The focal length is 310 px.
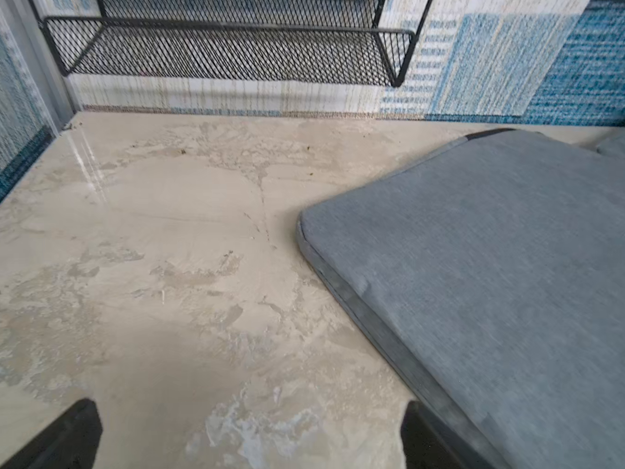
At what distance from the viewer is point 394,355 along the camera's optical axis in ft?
0.677

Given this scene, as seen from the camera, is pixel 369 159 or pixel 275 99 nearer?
pixel 369 159

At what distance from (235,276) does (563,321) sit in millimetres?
212

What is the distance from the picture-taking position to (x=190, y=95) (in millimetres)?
417

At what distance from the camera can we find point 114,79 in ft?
1.284

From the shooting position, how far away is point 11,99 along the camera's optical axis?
0.323 m

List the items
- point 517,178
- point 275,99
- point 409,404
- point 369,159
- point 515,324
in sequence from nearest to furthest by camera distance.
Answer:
point 409,404 → point 515,324 → point 517,178 → point 369,159 → point 275,99

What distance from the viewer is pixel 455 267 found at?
0.232 m

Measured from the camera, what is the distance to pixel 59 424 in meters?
0.068

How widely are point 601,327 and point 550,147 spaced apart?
198 millimetres

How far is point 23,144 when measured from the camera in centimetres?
34.1

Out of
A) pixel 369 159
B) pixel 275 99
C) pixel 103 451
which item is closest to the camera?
pixel 103 451

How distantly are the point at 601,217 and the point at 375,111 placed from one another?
269 millimetres

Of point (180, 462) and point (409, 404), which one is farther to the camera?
point (180, 462)

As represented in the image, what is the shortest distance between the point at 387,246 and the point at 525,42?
0.355m

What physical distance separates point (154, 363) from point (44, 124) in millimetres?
399

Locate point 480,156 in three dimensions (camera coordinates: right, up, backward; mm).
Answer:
(157, 70, -335)

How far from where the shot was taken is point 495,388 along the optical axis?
0.180 metres

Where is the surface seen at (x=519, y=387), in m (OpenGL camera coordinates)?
(0.105, -0.075, -0.182)

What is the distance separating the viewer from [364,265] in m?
0.225

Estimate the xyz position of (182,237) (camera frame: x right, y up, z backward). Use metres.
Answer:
(-0.117, -0.002, -0.263)

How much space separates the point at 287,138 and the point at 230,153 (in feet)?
0.245

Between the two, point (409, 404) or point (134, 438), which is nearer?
point (409, 404)
